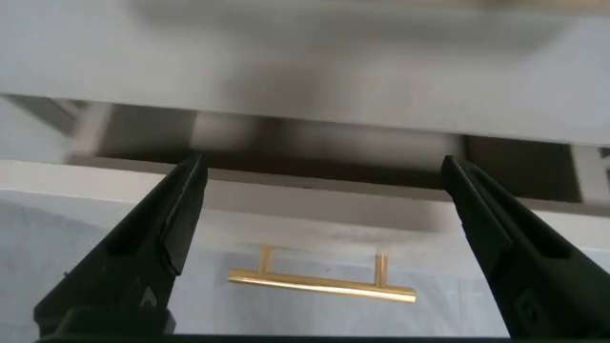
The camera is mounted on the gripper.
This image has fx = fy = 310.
The camera's distance to the point at x=15, y=270 comes out to 0.66 m.
The camera's distance to the point at x=210, y=305 comes out to 0.61 m.
The camera's distance to the point at x=195, y=292 comes out to 0.62 m.
